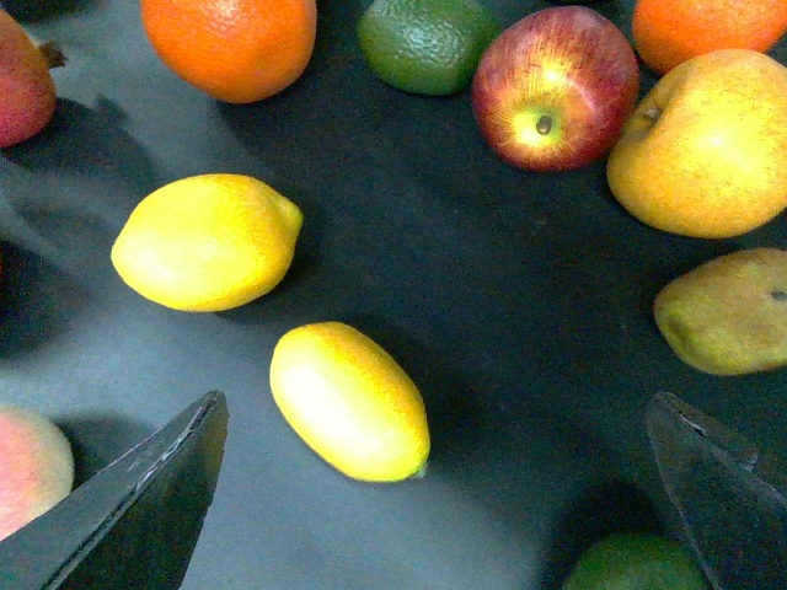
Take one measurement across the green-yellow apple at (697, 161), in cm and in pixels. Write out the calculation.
True span ≈ 8.2 cm
Edges: (697, 57), (697, 236)
Apparent span = 236 - 57 = 179 px
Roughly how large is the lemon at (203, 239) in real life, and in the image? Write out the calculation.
True span ≈ 7.5 cm
Edges: (130, 215), (288, 268)
Apparent span = √((288 - 130)² + (268 - 215)²) = 167 px
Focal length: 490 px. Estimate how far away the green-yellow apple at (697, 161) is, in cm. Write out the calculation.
Distance = focal length × true span / apparent span = 490 × 8.2 / 179 = 22.4 cm
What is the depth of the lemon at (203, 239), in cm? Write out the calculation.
Distance = focal length × true span / apparent span = 490 × 7.5 / 167 = 22.0 cm
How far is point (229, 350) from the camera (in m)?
0.257
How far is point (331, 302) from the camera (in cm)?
26.5
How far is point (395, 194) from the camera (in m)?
0.285
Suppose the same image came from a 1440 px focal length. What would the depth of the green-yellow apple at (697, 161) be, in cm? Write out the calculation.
Distance = focal length × true span / apparent span = 1440 × 8.2 / 179 = 66.0 cm
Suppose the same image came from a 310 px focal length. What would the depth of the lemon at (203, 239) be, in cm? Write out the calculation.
Distance = focal length × true span / apparent span = 310 × 7.5 / 167 = 13.9 cm
